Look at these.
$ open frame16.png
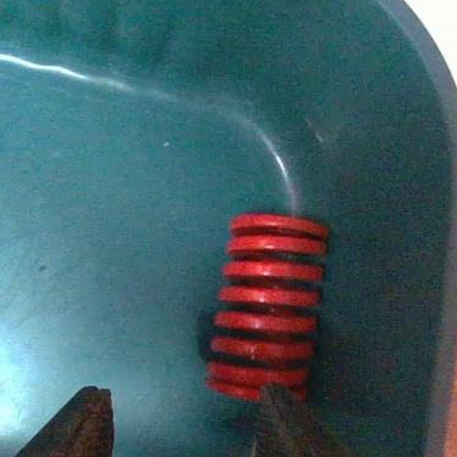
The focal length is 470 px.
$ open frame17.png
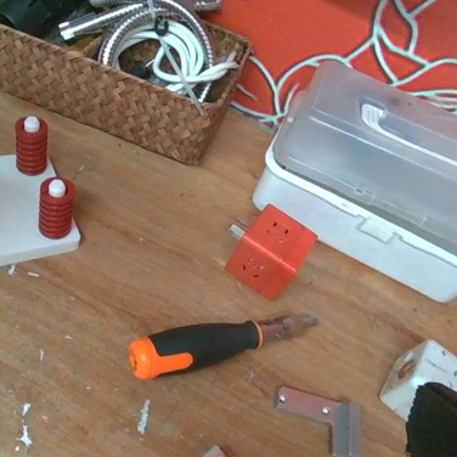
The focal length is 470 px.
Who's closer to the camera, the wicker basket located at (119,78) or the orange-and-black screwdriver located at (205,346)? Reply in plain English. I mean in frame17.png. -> The orange-and-black screwdriver is in front.
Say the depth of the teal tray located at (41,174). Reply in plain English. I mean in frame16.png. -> 146 mm from the camera.
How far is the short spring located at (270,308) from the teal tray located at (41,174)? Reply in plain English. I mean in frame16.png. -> It's about 80 mm.
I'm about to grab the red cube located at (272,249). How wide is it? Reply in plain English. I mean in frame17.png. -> That'd be about 58 mm.
